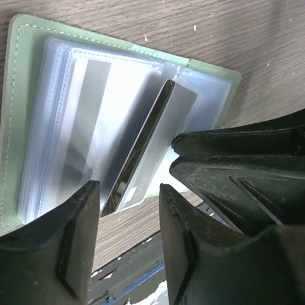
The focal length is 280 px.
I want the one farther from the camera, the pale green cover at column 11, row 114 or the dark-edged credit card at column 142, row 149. dark-edged credit card
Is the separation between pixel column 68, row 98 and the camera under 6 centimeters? nope
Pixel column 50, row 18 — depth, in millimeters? 107
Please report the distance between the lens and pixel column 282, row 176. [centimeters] 15.1
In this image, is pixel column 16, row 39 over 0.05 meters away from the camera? yep
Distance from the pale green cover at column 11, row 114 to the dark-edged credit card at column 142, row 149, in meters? 0.075
